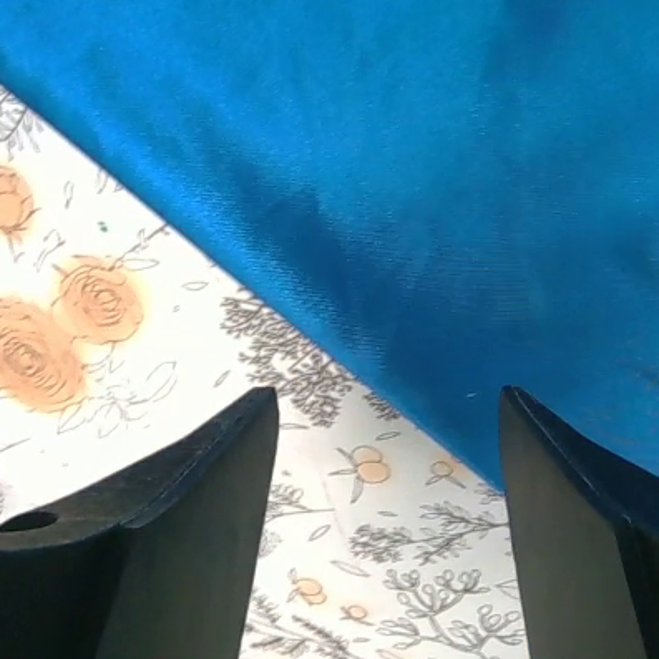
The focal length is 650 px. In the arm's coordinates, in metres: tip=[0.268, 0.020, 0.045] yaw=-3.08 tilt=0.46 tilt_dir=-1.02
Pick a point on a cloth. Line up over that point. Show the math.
Cloth: pixel (593, 161)
Where the gripper would land: (413, 339)
Offset right in the image ≈ 0.041 m
Offset up in the image ≈ 0.050 m
Image right, in the arm's axes = (cos(yaw), sin(yaw)) = (cos(-3.08), sin(-3.08)) = (-0.998, -0.062)
Image up, in the arm's axes = (-sin(yaw), cos(yaw)) = (0.062, -0.998)
Move = offset right · image right + offset up · image up = 0.041 · (-0.998, -0.062) + 0.050 · (0.062, -0.998) = (-0.038, -0.052) m
New position = tip + move = (0.268, 0.020) + (-0.038, -0.052) = (0.230, -0.032) m
Distance to move = √((-0.038)² + (-0.052)²) = 0.064 m
Lined up already (within 0.02 m)? 0.064 ≥ 0.02, so no
